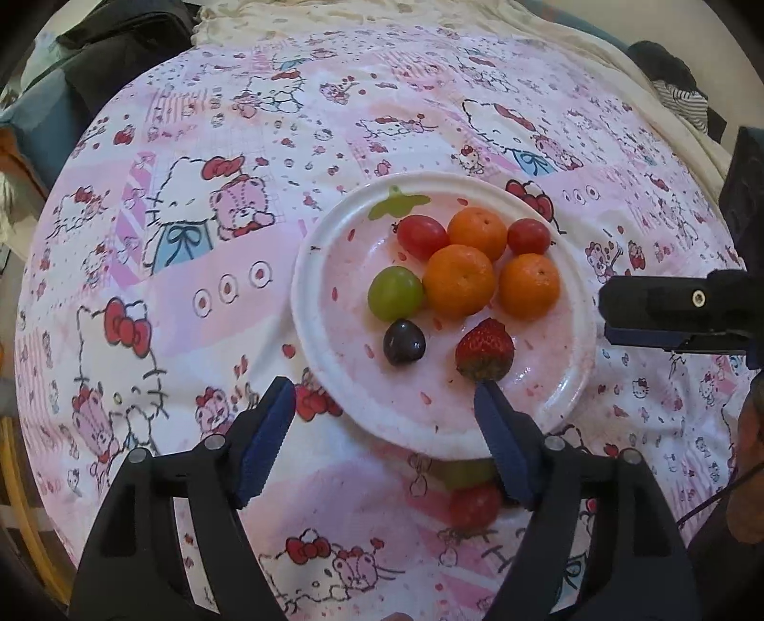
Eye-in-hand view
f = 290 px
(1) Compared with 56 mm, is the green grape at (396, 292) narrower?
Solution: Yep
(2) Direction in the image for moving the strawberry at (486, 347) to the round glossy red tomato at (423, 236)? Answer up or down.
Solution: Up
